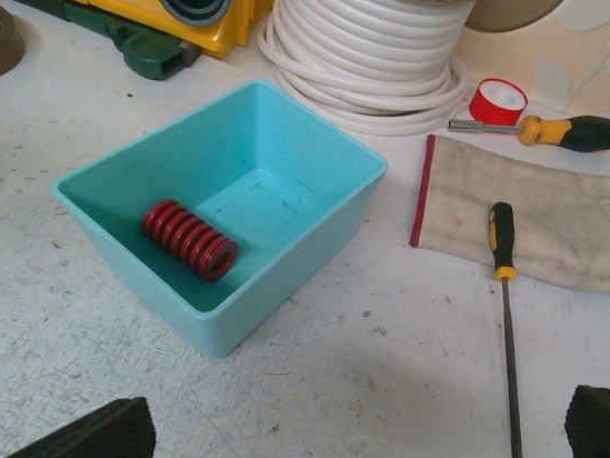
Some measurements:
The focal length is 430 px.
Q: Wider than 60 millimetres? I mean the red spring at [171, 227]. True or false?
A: false
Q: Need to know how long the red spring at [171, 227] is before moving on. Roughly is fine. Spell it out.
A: fifty-seven millimetres
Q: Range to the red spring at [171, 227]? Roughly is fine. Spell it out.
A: two hundred fifty millimetres
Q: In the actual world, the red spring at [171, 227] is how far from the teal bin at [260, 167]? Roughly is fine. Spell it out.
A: ninety-nine millimetres
